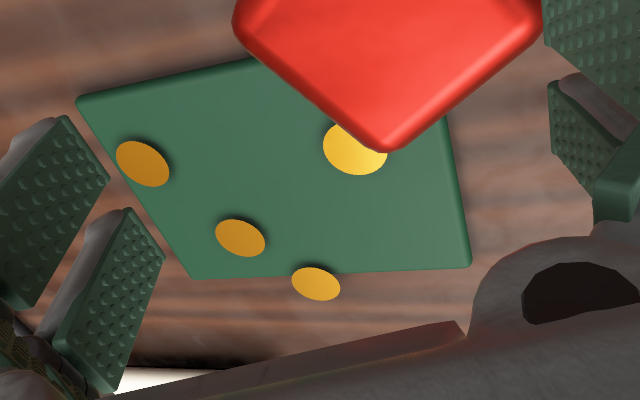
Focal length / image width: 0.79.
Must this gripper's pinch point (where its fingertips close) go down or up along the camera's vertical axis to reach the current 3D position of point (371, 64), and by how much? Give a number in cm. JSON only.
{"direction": "up", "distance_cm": 2.6}

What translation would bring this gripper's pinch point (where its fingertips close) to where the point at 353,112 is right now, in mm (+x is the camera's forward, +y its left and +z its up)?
(47, -12, 13)

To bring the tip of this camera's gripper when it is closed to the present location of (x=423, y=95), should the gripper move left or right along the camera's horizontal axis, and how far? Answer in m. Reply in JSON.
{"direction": "right", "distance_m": 0.034}

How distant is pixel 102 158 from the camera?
1.158 feet

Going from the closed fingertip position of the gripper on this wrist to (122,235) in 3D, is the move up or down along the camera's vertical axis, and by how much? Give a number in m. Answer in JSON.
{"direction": "down", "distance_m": 0.026}

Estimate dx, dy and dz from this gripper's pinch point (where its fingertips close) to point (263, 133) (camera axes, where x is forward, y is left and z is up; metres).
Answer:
(0.164, 0.032, 0.021)

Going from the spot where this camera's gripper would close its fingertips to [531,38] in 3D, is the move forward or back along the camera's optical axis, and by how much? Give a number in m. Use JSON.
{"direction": "forward", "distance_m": 0.021}

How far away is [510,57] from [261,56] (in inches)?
3.14

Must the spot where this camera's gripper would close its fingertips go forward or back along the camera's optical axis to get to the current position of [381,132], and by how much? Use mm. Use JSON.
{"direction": "forward", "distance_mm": 50}

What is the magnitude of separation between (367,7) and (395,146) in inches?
2.02

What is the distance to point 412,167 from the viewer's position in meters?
0.284

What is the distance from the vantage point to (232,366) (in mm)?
506

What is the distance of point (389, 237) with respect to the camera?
324 millimetres

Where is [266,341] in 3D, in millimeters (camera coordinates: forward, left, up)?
(462, 49, -129)

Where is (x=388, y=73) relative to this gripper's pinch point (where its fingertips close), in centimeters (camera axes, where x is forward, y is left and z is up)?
(3.5, -2.3, 2.4)

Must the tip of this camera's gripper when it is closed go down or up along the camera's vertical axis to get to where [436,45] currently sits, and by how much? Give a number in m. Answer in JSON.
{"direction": "up", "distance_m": 0.030}

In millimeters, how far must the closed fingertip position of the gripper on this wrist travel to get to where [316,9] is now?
49

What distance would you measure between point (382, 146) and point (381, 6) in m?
0.051

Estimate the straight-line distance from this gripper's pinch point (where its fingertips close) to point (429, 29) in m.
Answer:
0.052

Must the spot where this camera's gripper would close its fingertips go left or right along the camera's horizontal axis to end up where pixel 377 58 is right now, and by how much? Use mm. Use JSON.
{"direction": "right", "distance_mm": 19}
